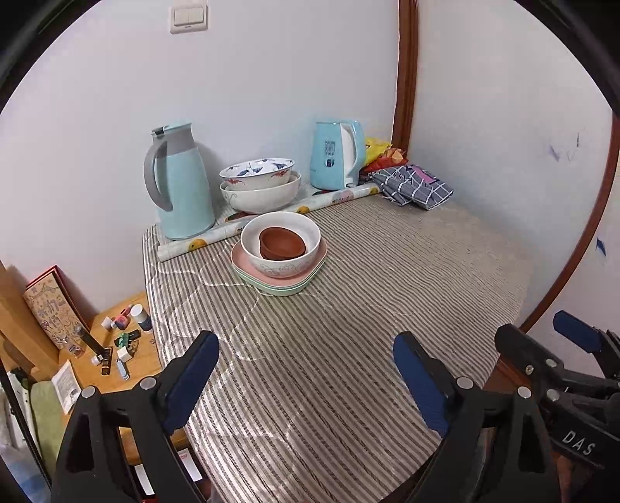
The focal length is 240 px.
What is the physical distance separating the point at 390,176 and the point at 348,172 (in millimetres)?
141

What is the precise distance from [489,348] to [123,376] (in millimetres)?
717

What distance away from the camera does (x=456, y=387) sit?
0.219ft

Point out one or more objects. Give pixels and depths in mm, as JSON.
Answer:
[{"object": "striped counter", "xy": [368, 310], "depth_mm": 350}, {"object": "kettle", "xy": [337, 155], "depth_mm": 582}, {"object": "white bowl", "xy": [281, 252], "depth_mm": 366}, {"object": "thermos", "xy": [180, 184], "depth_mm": 396}]

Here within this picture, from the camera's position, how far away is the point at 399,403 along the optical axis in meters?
0.240

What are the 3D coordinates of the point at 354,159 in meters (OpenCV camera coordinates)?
(0.132, -0.299, 0.591)

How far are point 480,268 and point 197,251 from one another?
609mm

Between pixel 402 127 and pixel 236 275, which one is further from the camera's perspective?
pixel 402 127

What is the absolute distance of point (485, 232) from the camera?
1.813ft

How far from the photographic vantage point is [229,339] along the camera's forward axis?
0.305 meters

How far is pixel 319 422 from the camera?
226 millimetres

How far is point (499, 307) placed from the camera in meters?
0.350

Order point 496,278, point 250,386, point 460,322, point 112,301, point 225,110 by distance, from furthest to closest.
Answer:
1. point 112,301
2. point 225,110
3. point 496,278
4. point 460,322
5. point 250,386

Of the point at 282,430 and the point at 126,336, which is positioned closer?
the point at 282,430

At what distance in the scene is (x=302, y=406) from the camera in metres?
0.241

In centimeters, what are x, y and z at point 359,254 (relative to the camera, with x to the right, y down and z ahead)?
(10.1, -2.9, 44.9)

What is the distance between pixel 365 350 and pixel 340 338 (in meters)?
0.037

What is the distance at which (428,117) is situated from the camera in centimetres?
71.1
